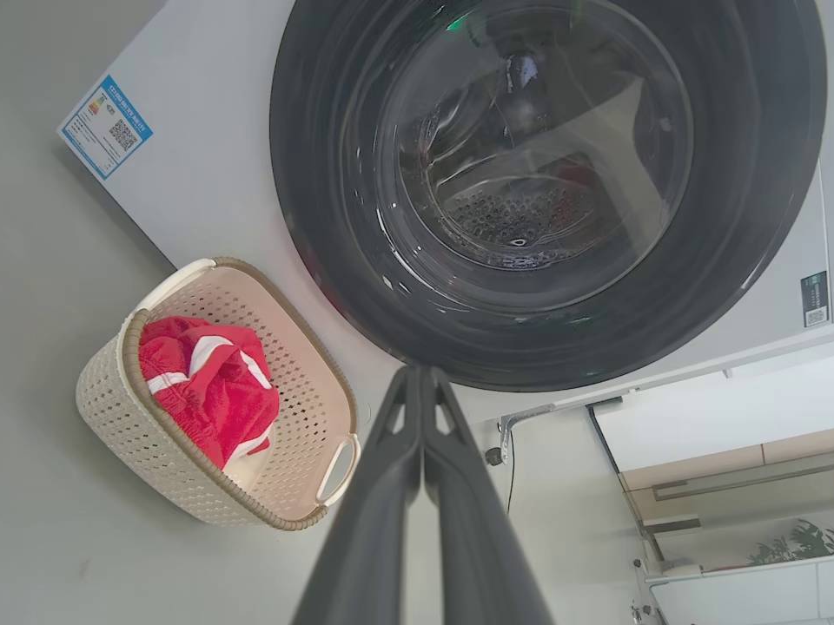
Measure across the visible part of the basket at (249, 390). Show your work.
Physical size ≈ 23.3 cm
Edge pixels: (156, 489), (308, 328)
Size in pixels = √((308 − 156)² + (489 − 328)²) = 221 px
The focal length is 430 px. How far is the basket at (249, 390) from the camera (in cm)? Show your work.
Distance from the camera = focal length × physical size ÷ size in pixels = 430 × 23.3 ÷ 221 = 45.3 cm
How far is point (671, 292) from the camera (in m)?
0.38
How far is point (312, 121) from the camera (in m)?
0.37
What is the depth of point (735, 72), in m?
0.30
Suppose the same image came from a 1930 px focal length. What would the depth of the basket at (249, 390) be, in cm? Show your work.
Distance from the camera = focal length × physical size ÷ size in pixels = 1930 × 23.3 ÷ 221 = 203.5 cm
